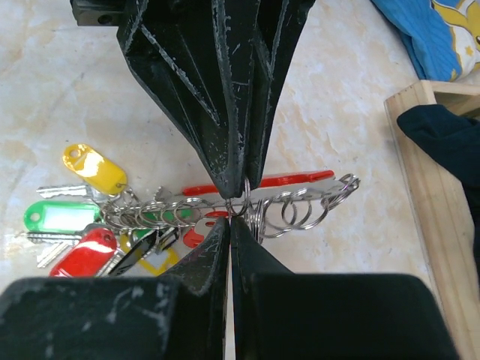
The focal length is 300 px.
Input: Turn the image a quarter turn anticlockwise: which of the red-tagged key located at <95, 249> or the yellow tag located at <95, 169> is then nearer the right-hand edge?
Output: the red-tagged key
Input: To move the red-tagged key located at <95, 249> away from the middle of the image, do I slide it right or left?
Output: left
